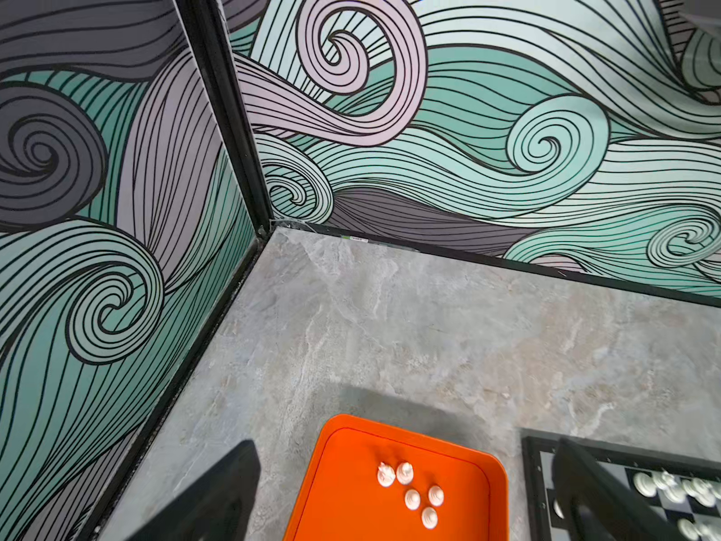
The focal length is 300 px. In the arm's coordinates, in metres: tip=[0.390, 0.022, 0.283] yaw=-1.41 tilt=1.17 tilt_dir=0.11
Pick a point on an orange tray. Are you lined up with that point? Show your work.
Orange tray: at (344, 508)
Spot straight below the gripper: (374, 523)
Offset right in the image: about -0.031 m
Offset up in the image: about 0.012 m
Image right, in the arm's axes = (cos(yaw), sin(yaw)) = (cos(-1.41), sin(-1.41)) = (0.160, -0.987)
Image up, in the arm's axes = (-sin(yaw), cos(yaw)) = (0.987, 0.160)
Move = offset right * image right + offset up * image up = -0.031 * (0.160, -0.987) + 0.012 * (0.987, 0.160) = (0.007, 0.033) m
Target = tip + move = (0.390, 0.022) + (0.007, 0.033) = (0.397, 0.055) m
Length of the move = sqrt(0.007^2 + 0.033^2) = 0.034 m
Lined up (within 0.02 m)? 0.034 >= 0.02, so no
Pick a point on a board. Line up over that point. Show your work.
Board: at (623, 463)
Spot straight below the gripper: (374, 523)
Offset right in the image: about 0.280 m
Offset up in the image: about 0.049 m
Image right, in the arm's axes = (cos(yaw), sin(yaw)) = (cos(-1.41), sin(-1.41)) = (0.160, -0.987)
Image up, in the arm's axes = (-sin(yaw), cos(yaw)) = (0.987, 0.160)
Move = offset right * image right + offset up * image up = 0.280 * (0.160, -0.987) + 0.049 * (0.987, 0.160) = (0.093, -0.269) m
Target = tip + move = (0.390, 0.022) + (0.093, -0.269) = (0.483, -0.247) m
Length of the move = sqrt(0.093^2 + (-0.269)^2) = 0.285 m
Already lined up (within 0.02 m)? 0.285 >= 0.02, so no
